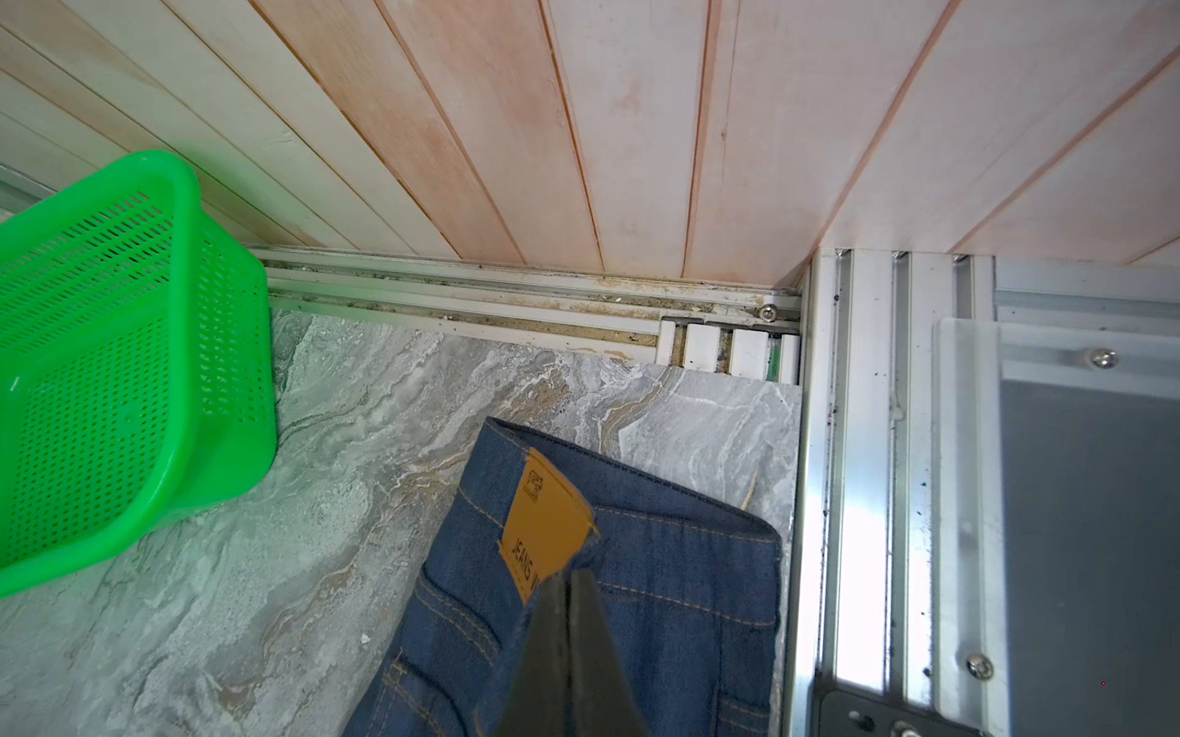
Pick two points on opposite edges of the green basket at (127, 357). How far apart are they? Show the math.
Real size ≈ 25.3 cm
Edge pixels: (138, 153), (138, 539)
Size in the image = 539 - 153 = 386 px
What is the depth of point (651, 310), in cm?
32.1
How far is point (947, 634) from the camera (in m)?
0.199
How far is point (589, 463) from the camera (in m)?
0.260
